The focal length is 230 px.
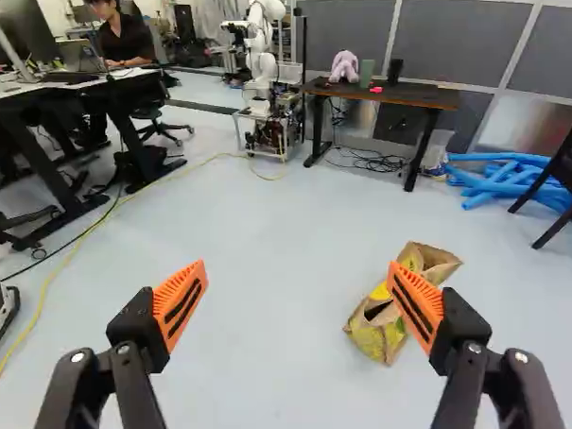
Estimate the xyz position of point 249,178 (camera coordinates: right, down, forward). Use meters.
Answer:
(-0.307, -0.304, 1.913)

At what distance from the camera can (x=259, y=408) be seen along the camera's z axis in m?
0.759

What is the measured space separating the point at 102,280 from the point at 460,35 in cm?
273.8

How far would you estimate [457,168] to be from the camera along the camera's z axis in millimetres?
1782

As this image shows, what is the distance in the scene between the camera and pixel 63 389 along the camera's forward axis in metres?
0.089

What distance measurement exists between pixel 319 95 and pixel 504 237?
159.5 cm

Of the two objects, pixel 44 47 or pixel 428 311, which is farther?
pixel 44 47

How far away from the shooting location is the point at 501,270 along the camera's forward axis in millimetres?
1131

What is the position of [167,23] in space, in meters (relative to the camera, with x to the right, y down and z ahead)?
(-3.048, -4.945, 6.011)

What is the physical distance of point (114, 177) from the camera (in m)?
1.909

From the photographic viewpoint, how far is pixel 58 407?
8.3 centimetres

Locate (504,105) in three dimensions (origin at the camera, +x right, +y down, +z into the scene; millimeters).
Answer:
(1668, -837, 1649)

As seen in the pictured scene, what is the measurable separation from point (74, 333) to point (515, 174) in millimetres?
2744

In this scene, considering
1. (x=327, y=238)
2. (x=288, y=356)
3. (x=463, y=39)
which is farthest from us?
(x=463, y=39)

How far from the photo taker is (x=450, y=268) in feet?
2.719

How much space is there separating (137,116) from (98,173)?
1.993 feet

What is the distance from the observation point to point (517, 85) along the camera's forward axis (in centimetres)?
155.5

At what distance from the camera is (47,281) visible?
46.56 inches

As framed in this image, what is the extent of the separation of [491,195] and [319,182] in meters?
1.224

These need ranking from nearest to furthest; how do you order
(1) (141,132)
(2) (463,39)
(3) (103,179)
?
(2) (463,39) < (3) (103,179) < (1) (141,132)

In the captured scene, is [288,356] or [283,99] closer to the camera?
[288,356]

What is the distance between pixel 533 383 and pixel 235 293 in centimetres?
112.0

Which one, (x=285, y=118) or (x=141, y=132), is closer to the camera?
(x=285, y=118)
